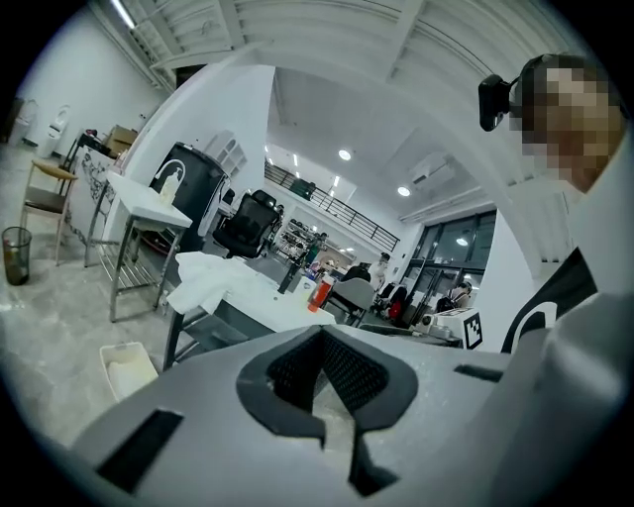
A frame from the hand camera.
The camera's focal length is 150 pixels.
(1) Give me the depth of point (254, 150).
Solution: 3.23 m
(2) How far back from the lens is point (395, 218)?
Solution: 6.70 m
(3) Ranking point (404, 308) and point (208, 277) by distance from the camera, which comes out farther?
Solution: point (404, 308)
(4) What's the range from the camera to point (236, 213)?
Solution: 1.75 m
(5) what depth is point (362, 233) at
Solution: 6.47 m
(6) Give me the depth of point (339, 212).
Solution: 6.62 m
